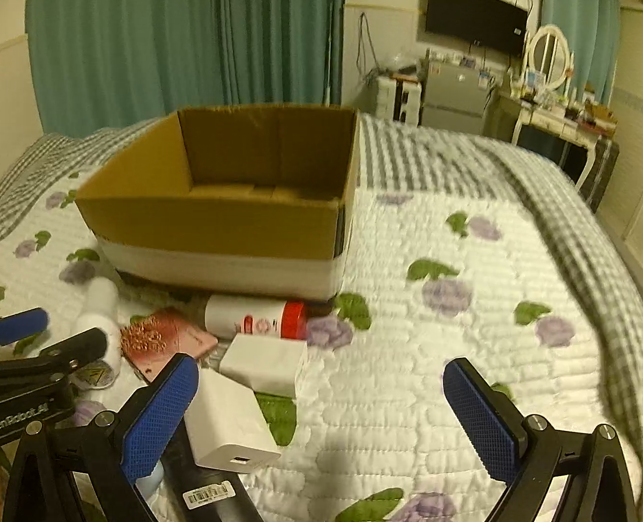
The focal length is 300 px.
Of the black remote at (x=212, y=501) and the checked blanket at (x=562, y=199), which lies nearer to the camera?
The black remote.

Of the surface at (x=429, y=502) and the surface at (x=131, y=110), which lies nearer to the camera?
The surface at (x=429, y=502).

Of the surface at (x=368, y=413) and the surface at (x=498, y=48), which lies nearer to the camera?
The surface at (x=368, y=413).

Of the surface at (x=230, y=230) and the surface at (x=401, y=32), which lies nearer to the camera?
The surface at (x=230, y=230).

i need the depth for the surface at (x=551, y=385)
16.6 centimetres.

